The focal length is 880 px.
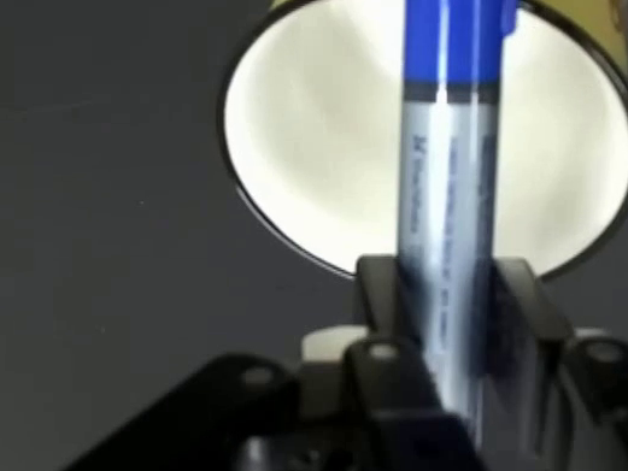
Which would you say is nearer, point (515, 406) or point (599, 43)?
point (515, 406)

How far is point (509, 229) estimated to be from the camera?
0.689 feet

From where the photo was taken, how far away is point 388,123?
0.200m

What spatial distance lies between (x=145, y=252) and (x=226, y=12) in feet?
0.466

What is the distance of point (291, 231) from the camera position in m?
0.232

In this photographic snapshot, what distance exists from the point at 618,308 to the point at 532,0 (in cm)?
21.2

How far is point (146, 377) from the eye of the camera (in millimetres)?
477

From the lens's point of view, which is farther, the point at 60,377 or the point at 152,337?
the point at 60,377

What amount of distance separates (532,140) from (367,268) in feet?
0.185

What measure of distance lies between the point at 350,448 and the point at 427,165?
5.6 cm

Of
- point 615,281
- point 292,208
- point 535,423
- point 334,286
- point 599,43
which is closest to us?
point 535,423

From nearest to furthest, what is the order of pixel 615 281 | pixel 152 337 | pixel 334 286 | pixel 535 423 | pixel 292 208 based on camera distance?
pixel 535 423, pixel 292 208, pixel 615 281, pixel 334 286, pixel 152 337

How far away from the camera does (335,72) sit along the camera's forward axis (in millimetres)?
193

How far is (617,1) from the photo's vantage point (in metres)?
0.203

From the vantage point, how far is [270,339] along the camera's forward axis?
422 millimetres

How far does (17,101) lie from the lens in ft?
1.106

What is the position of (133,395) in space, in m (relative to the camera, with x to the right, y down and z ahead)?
(-0.101, 0.090, 0.494)

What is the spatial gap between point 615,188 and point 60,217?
0.861 feet

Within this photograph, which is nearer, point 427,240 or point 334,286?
point 427,240

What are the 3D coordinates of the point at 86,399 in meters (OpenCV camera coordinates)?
(-0.132, 0.095, 0.512)

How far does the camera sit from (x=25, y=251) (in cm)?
41.1

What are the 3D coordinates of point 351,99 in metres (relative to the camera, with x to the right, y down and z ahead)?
(0.008, -0.031, 0.198)

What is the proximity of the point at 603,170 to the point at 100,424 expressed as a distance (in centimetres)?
41.2
